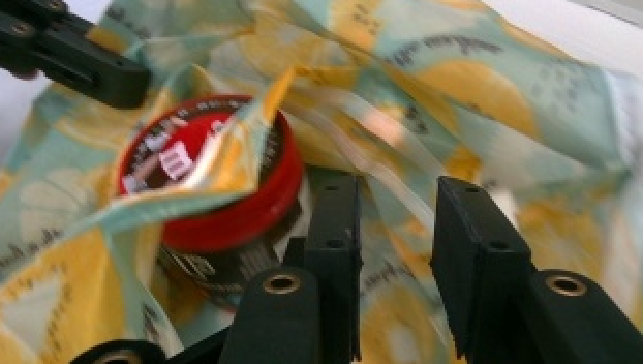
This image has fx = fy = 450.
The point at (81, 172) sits 8.0 inches from the camera.
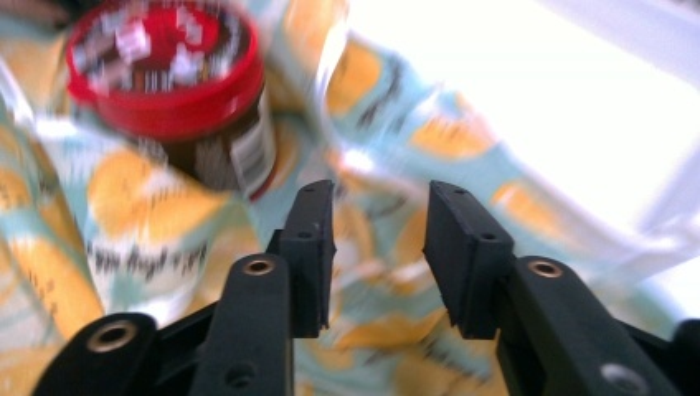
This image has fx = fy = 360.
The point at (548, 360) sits 2.1 inches from the camera.
